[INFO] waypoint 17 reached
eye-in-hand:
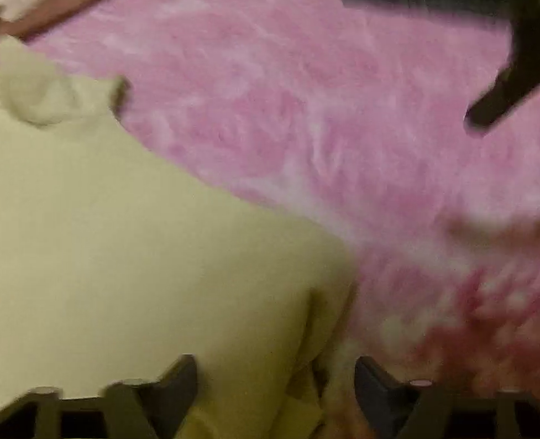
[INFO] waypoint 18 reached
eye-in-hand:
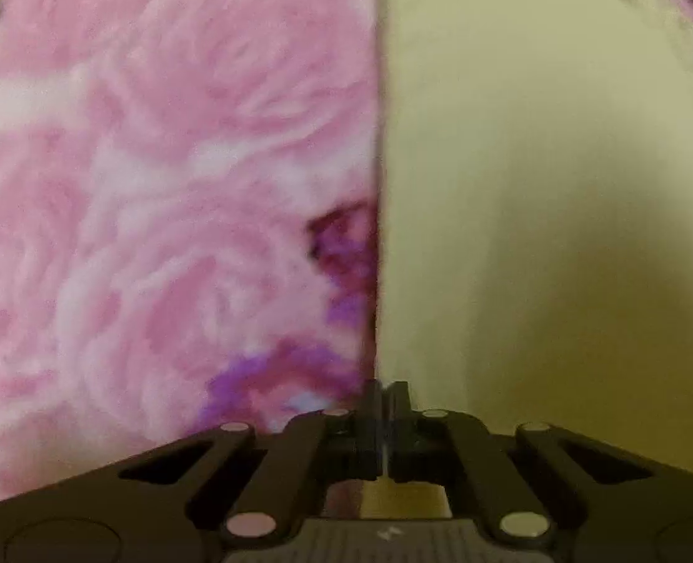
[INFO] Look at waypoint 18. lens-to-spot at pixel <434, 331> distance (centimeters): 19.9
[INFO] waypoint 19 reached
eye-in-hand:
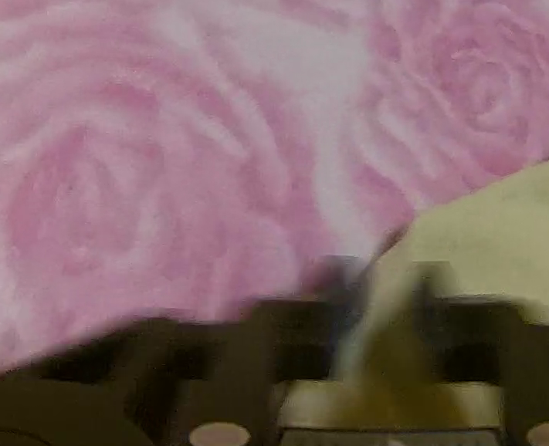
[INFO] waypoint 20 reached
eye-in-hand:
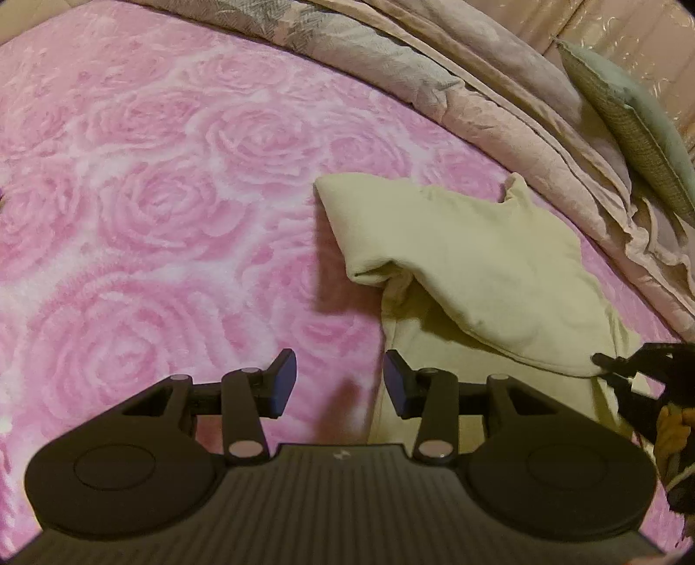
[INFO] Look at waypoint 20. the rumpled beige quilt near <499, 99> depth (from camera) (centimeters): 39.6
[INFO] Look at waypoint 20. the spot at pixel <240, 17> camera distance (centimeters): 36.8
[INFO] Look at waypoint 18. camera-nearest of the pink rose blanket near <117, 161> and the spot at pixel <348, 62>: pink rose blanket near <117, 161>
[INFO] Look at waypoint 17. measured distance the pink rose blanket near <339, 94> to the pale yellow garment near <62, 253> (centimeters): 26.9
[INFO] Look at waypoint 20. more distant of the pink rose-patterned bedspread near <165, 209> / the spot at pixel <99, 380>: pink rose-patterned bedspread near <165, 209>
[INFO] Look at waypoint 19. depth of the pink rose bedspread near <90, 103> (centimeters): 16.9
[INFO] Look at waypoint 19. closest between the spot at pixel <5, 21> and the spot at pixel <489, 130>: spot at pixel <5, 21>
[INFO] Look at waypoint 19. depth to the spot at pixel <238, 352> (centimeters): 8.9
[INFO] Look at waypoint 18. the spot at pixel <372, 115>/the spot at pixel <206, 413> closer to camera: spot at pixel <206, 413>
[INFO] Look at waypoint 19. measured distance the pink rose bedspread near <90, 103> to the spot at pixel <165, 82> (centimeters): 2.6
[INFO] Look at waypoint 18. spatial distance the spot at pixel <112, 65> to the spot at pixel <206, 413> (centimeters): 16.3
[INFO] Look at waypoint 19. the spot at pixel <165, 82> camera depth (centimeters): 17.8
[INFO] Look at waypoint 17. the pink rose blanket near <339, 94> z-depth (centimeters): 36.4
